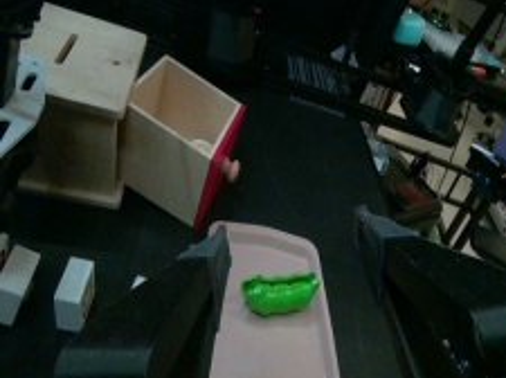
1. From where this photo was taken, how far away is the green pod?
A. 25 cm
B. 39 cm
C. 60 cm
B.
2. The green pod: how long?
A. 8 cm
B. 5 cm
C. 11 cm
A.
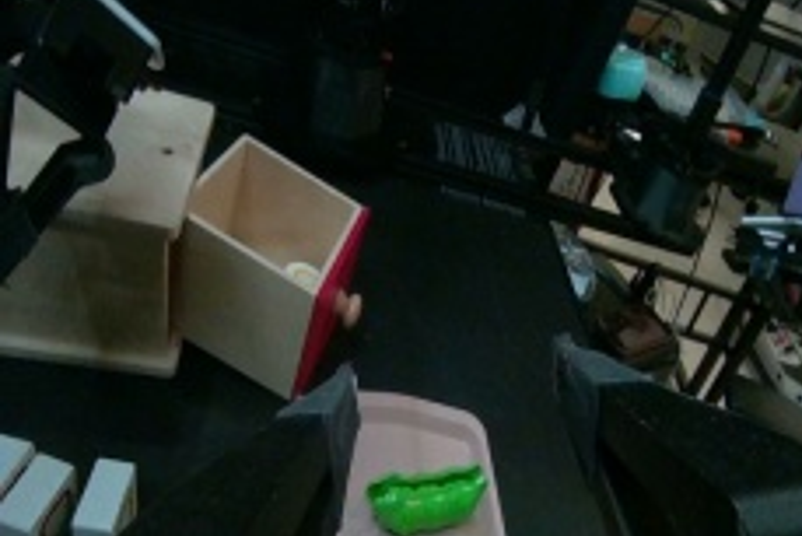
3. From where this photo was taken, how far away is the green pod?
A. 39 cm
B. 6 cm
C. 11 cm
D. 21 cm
A.
